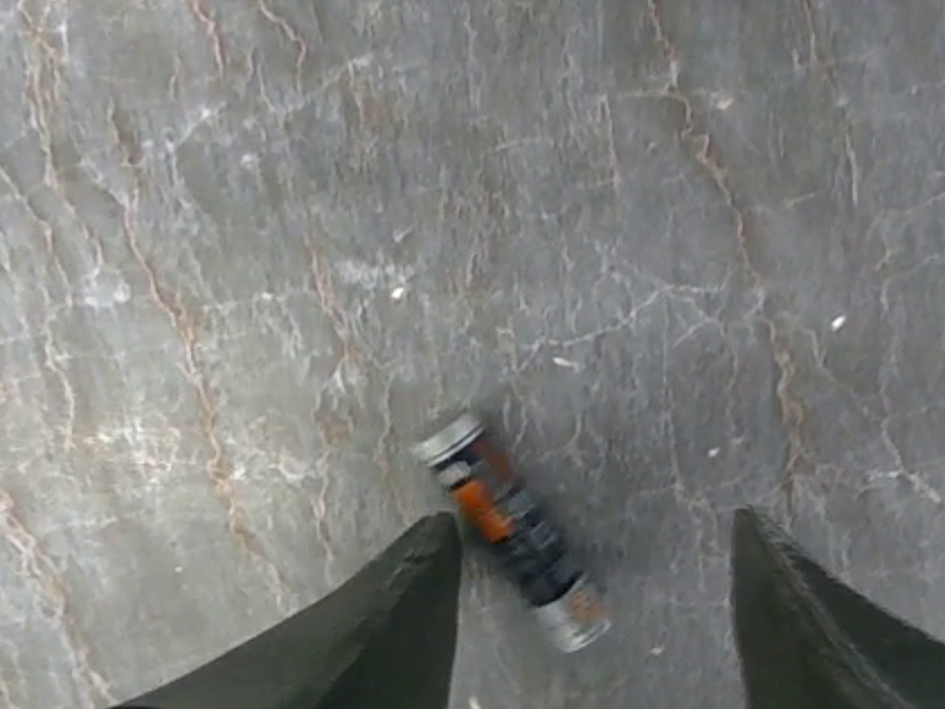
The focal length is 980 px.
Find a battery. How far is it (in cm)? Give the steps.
Pixel: (457, 451)
Endpoints: (439, 425), (594, 638)
Size in pixels = √((594 - 439)² + (638 - 425)²) = 263 px
Physical size ≈ 4.4 cm
Distance from the camera = focal length × physical size / size in pixels = 980 × 4.4 / 263 = 16.4 cm
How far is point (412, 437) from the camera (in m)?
0.153
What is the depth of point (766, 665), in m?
0.116
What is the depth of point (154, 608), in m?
0.153
